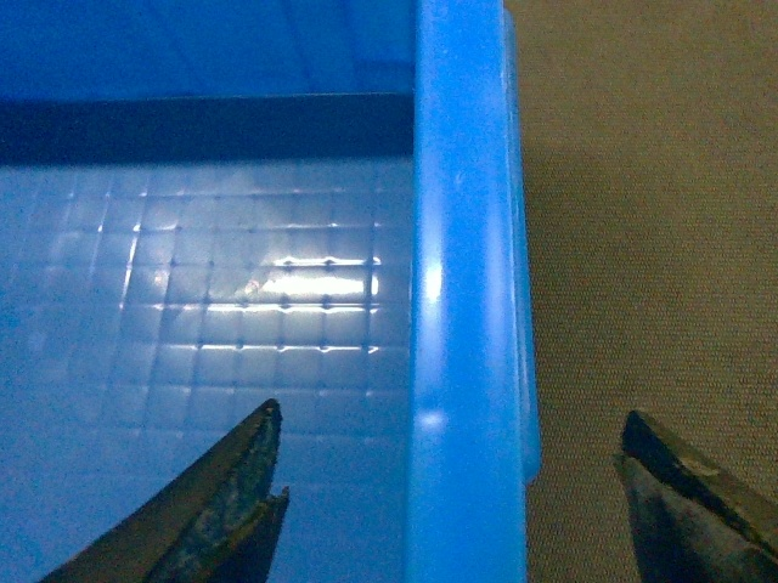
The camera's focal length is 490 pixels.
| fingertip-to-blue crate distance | 7 inches. |
